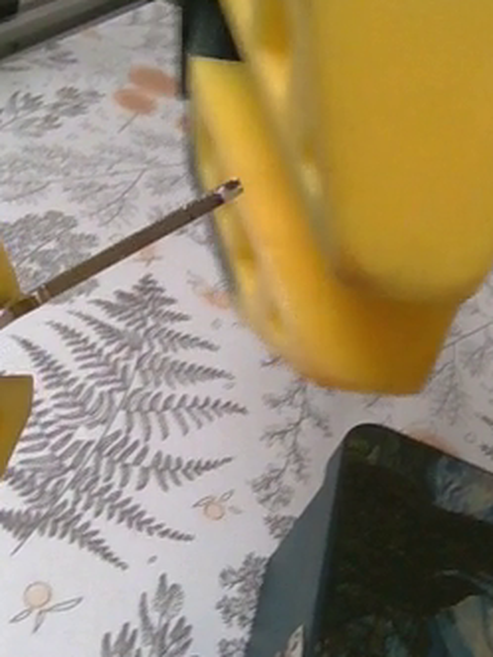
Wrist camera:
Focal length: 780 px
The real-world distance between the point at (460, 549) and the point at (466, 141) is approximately 17.7 centimetres.
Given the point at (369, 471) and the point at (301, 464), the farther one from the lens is the point at (301, 464).
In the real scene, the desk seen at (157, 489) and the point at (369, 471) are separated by 9.4 centimetres, point to point.
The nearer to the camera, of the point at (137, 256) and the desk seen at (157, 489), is the desk seen at (157, 489).
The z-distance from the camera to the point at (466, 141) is 6.7 centimetres.
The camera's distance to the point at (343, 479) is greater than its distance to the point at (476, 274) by 15.2 centimetres.
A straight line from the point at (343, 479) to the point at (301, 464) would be 10.3 centimetres long.
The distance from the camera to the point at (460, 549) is 21.9 centimetres.
